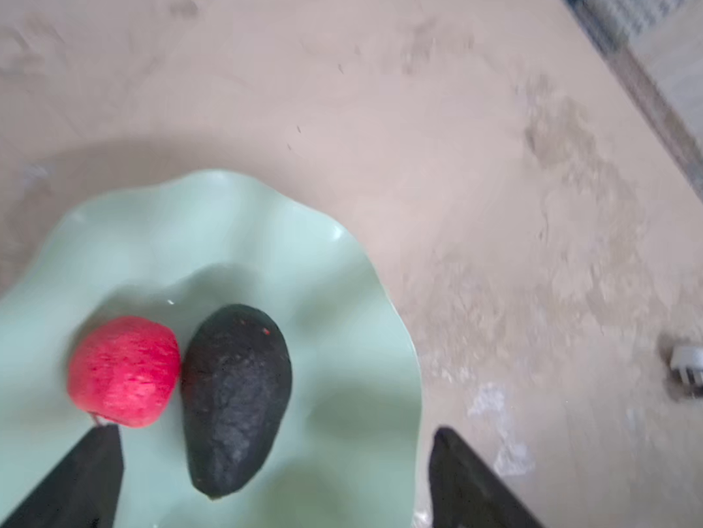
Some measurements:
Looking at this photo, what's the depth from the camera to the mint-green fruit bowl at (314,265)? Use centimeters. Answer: approx. 27.2cm
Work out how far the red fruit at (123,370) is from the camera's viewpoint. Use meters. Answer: approx. 0.210m
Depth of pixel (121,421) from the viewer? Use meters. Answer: approx. 0.213m
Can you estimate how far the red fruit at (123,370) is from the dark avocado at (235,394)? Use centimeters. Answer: approx. 5.7cm
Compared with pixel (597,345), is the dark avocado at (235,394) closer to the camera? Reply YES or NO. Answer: YES
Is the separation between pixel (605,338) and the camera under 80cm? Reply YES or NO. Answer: YES
